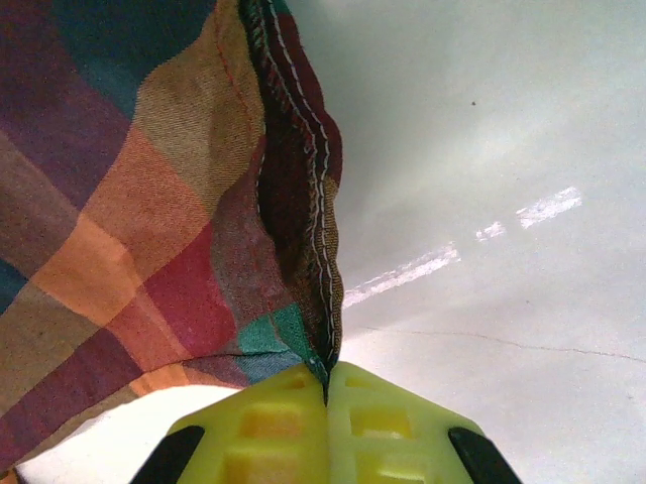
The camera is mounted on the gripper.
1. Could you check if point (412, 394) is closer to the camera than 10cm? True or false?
true
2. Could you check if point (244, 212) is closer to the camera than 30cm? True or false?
true
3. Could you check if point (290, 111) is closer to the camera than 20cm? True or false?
true
